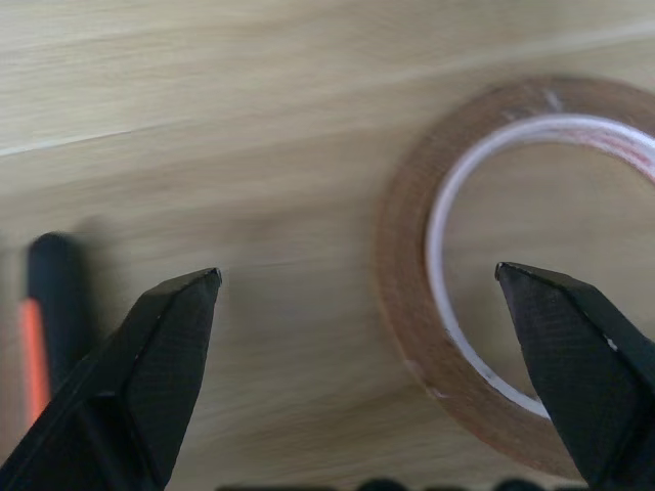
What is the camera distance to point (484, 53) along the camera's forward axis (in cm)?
12.4

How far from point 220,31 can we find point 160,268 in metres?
0.077

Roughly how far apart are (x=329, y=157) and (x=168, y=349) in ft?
0.234

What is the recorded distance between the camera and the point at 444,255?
0.112 metres

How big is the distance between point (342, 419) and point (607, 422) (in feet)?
0.184

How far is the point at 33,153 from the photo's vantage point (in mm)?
120

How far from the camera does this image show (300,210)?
0.116 meters

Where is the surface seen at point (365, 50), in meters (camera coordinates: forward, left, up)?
(0.126, -0.013, 0.061)

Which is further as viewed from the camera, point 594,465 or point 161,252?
point 161,252

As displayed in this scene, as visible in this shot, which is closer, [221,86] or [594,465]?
[594,465]

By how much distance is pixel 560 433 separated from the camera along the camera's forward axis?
8.0cm

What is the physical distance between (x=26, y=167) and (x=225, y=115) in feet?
0.200

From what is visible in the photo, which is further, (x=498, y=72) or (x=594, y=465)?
(x=498, y=72)

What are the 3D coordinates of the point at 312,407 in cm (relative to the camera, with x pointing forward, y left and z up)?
(10.1, 0.3, -4.1)

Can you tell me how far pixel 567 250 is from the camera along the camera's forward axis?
11.4 cm

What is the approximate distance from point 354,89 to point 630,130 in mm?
83

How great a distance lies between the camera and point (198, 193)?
118 millimetres

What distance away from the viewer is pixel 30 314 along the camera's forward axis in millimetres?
103

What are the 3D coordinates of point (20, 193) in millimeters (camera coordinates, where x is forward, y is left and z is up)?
(117, 88, 15)

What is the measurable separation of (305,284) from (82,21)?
11.1 cm

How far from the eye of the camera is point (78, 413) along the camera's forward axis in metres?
0.057
